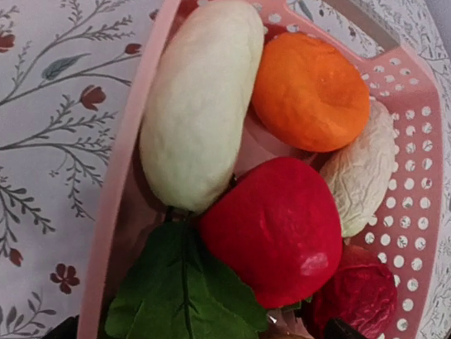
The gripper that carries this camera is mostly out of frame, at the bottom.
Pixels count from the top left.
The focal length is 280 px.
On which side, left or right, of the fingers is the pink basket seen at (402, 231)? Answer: Right, no doubt.
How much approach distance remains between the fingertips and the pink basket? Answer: About 3.0 in along the axis.
